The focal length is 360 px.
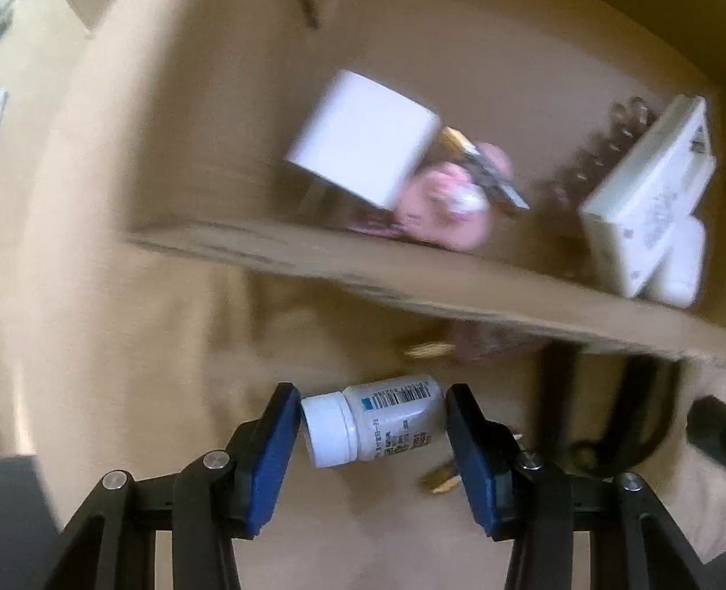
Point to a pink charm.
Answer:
(452, 215)

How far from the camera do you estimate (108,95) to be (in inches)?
5.64

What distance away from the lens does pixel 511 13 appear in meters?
0.126

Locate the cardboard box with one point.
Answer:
[376, 273]

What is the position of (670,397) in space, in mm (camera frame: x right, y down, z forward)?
(168, 56, 137)

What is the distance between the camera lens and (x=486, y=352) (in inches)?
5.13

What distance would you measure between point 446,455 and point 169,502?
0.350ft

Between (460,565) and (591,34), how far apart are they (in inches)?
11.01

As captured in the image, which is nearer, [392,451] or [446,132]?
[392,451]

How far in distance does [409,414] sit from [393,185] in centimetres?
7.7

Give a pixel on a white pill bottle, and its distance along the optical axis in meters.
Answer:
(394, 416), 0.102 meters

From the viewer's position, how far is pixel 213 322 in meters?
0.134

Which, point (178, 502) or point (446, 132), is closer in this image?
point (178, 502)

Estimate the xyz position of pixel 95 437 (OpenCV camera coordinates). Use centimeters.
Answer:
(-12.9, 6.8, 12.7)

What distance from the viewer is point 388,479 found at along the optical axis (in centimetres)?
13.2

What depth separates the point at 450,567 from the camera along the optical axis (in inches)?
5.09

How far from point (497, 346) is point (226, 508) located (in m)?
0.108

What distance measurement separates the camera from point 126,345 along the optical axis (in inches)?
5.18

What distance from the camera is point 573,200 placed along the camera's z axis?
0.140m

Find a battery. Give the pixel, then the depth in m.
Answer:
(487, 174), 0.133 m

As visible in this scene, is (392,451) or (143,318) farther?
(143,318)

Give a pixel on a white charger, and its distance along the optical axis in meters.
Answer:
(365, 151), 0.119 meters
